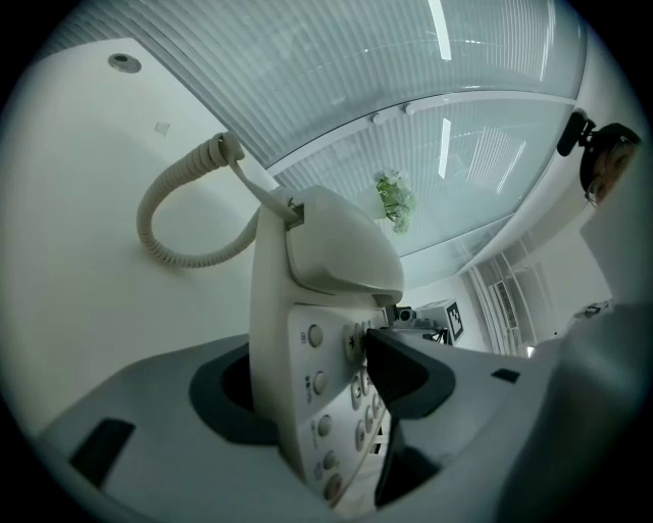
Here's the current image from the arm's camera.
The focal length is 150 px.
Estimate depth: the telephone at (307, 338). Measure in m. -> About 0.06 m from the camera.
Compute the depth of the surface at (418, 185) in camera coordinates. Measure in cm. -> It's 54 cm away.
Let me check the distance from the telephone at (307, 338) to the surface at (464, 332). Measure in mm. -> The distance is about 293 mm.
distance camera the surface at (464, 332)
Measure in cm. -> Looks like 20 cm.
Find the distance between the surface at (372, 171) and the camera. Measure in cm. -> I'd estimate 46 cm.
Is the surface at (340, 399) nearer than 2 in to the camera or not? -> No
